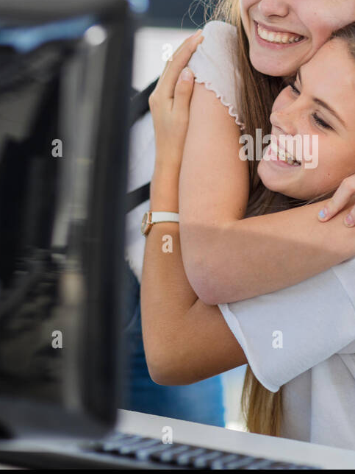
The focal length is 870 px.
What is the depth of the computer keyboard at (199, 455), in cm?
84.0
